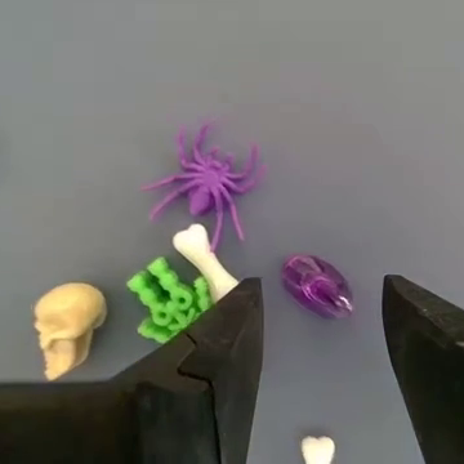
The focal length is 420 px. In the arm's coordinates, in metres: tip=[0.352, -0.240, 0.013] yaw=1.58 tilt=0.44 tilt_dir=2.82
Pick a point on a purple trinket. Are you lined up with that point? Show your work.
Purple trinket: at (316, 284)
Going straight down, the gripper lands at: (305, 296)
Gap right in the picture: about 0.003 m
Gap up in the picture: about 0.004 m
Picture right, in the arm's axes = (cos(yaw), sin(yaw)) = (cos(1.58), sin(1.58)) = (-0.009, 1.000)
Picture up, in the arm's axes = (-sin(yaw), cos(yaw)) = (-1.000, -0.009)
Move = gap right * picture right + gap up * picture up = 0.003 * (-0.009, 1.000) + 0.004 * (-1.000, -0.009) = (-0.004, 0.003) m
Goal = tip + move = (0.352, -0.240) + (-0.004, 0.003) = (0.348, -0.237) m
Distance to move = sqrt((-0.004)^2 + 0.003^2) = 0.005 m
Lined up (within 0.02 m)? 0.005 < 0.02, so yes
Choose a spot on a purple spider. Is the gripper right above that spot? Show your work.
Purple spider: at (205, 178)
Going straight down, the gripper lands at: (305, 296)
Gap right in the picture: about -0.030 m
Gap up in the picture: about 0.034 m
Picture right, in the arm's axes = (cos(yaw), sin(yaw)) = (cos(1.58), sin(1.58)) = (-0.009, 1.000)
Picture up, in the arm's axes = (-sin(yaw), cos(yaw)) = (-1.000, -0.009)
Move = gap right * picture right + gap up * picture up = -0.030 * (-0.009, 1.000) + 0.034 * (-1.000, -0.009) = (-0.034, -0.030) m
Goal = tip + move = (0.352, -0.240) + (-0.034, -0.030) = (0.318, -0.270) m
Distance to move = sqrt((-0.034)^2 + (-0.030)^2) = 0.045 m
Lined up (within 0.02 m)? 0.045 >= 0.02, so no
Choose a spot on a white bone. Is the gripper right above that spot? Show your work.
White bone: at (205, 255)
Going straight down, the gripper lands at: (305, 296)
Gap right in the picture: about -0.029 m
Gap up in the picture: about 0.012 m
Picture right, in the arm's axes = (cos(yaw), sin(yaw)) = (cos(1.58), sin(1.58)) = (-0.009, 1.000)
Picture up, in the arm's axes = (-sin(yaw), cos(yaw)) = (-1.000, -0.009)
Move = gap right * picture right + gap up * picture up = -0.029 * (-0.009, 1.000) + 0.012 * (-1.000, -0.009) = (-0.012, -0.029) m
Goal = tip + move = (0.352, -0.240) + (-0.012, -0.029) = (0.340, -0.269) m
Distance to move = sqrt((-0.012)^2 + (-0.029)^2) = 0.031 m
Lined up (within 0.02 m)? 0.031 >= 0.02, so no
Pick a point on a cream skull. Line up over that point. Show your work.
Cream skull: at (70, 322)
Going straight down, the gripper lands at: (305, 296)
Gap right in the picture: about -0.062 m
Gap up in the picture: about -0.005 m
Picture right, in the arm's axes = (cos(yaw), sin(yaw)) = (cos(1.58), sin(1.58)) = (-0.009, 1.000)
Picture up, in the arm's axes = (-sin(yaw), cos(yaw)) = (-1.000, -0.009)
Move = gap right * picture right + gap up * picture up = -0.062 * (-0.009, 1.000) + (-0.005) * (-1.000, -0.009) = (0.006, -0.062) m
Goal = tip + move = (0.352, -0.240) + (0.006, -0.062) = (0.358, -0.302) m
Distance to move = sqrt(0.006^2 + (-0.062)^2) = 0.062 m
Lined up to begin with (within 0.02 m)? 0.062 >= 0.02, so no
